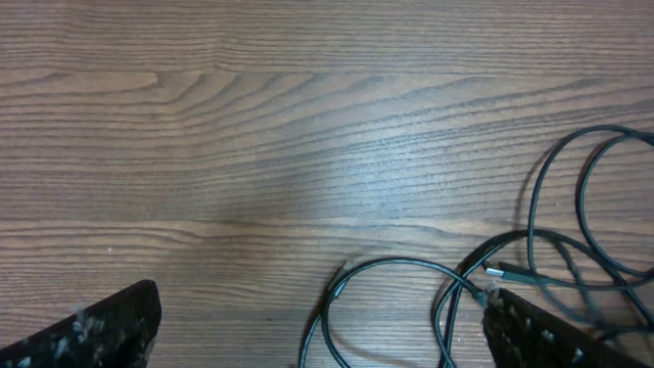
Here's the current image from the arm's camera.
Prompt: What distance separates the spot at pixel (x=141, y=98) from the camera (inches)? Roughly is fine. Return JSON.
Response: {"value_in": 11}

Prompt: What distance separates the spot at pixel (x=597, y=178) from the camera (inches)? Roughly is fine. Return JSON.
Response: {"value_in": 11}

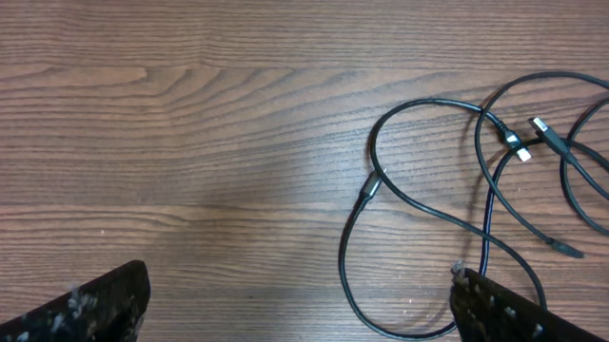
Prompt: What distance separates the spot at pixel (x=103, y=203) from the camera (inches)? Roughly is fine. Return JSON.
Response: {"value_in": 11}

Prompt: What distance separates the spot at pixel (x=225, y=104) from the camera (inches)? Roughly is fine. Return JSON.
Response: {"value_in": 11}

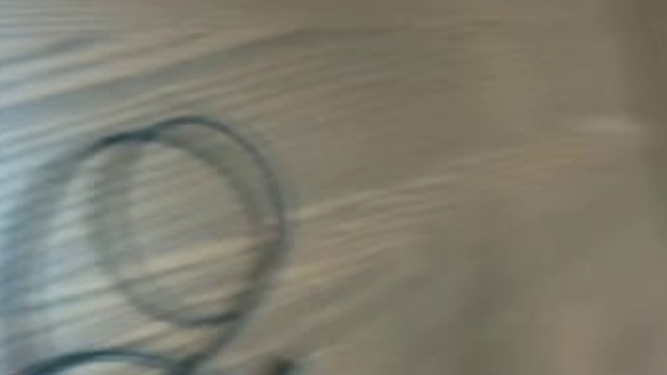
Prompt: What distance separates the spot at pixel (x=320, y=24) from the camera (inches)? Roughly is fine. Return JSON.
Response: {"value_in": 18}

Prompt: What distance separates the spot at pixel (x=385, y=210) from the camera (inches)? Roughly is fine. Return JSON.
Response: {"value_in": 18}

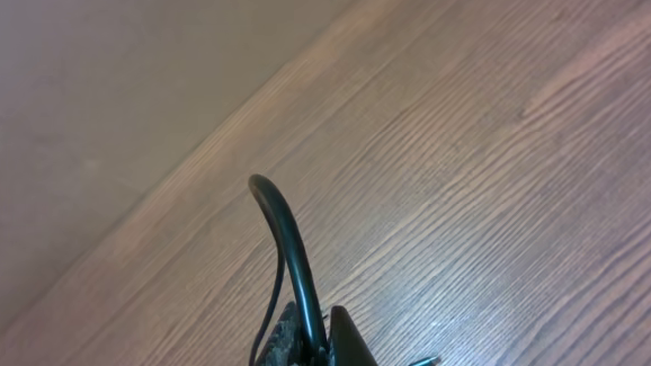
Prompt: What distance separates the spot at pixel (x=599, y=94) from the camera (inches)? Roughly is fine. Return JSON.
Response: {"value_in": 16}

Prompt: What distance separates the spot at pixel (x=27, y=48) from the camera (inches)? Roughly is fine. Return JSON.
Response: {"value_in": 18}

